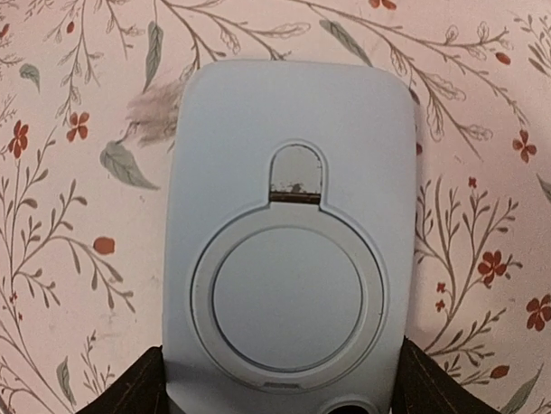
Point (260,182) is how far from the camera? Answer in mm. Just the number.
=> 85
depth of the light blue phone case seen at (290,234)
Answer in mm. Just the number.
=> 84
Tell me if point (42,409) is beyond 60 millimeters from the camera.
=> Yep
